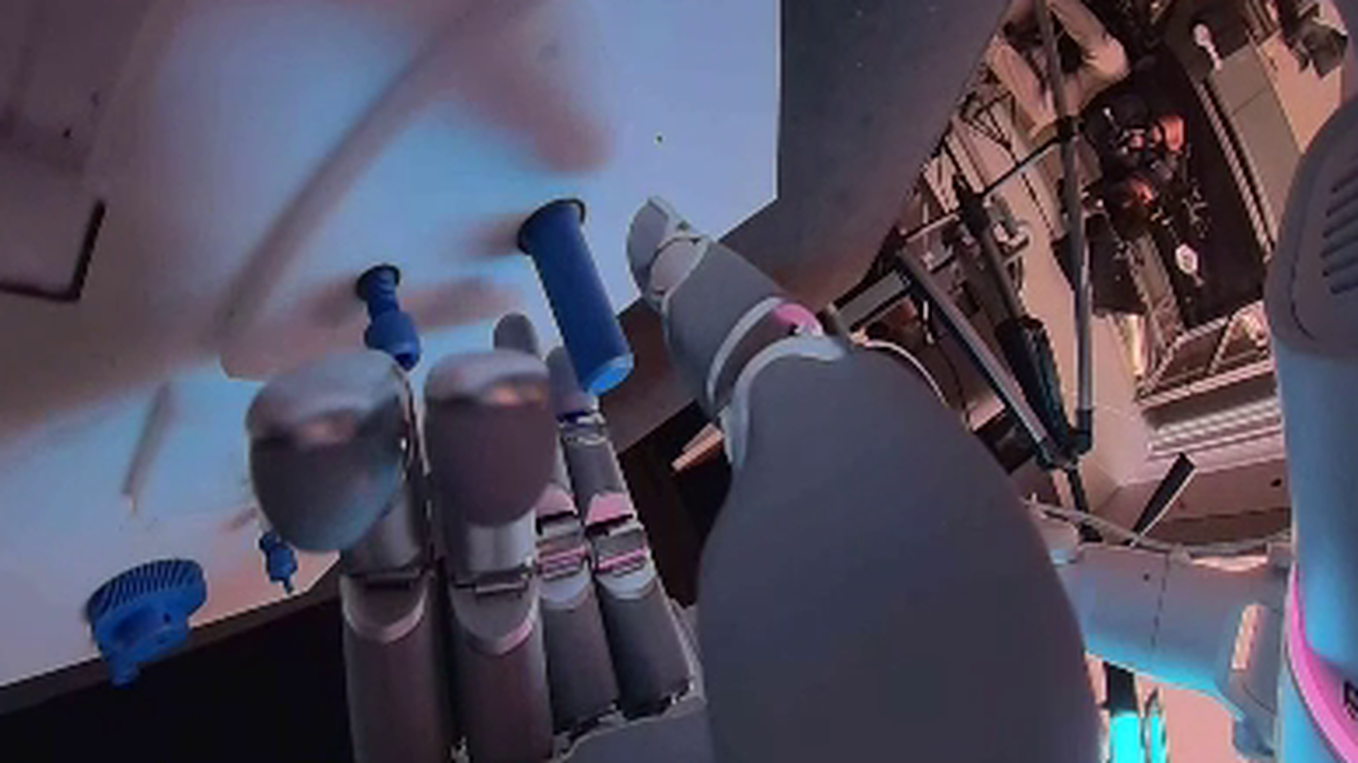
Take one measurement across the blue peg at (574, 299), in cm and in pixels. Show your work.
Actual size ≈ 4.6 cm
Opposite edges: (544, 207), (605, 389)
Size in pixels = sqrt((605 - 544)^2 + (389 - 207)^2) = 192 px
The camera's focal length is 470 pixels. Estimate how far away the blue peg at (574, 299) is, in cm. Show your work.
Depth = focal length * actual size / size in pixels = 470 * 4.6 / 192 = 11.3 cm
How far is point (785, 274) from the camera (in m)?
0.38
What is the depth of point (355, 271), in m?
0.09
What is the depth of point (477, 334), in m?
0.16
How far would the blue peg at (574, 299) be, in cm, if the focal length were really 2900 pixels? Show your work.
Depth = focal length * actual size / size in pixels = 2900 * 4.6 / 192 = 69.5 cm
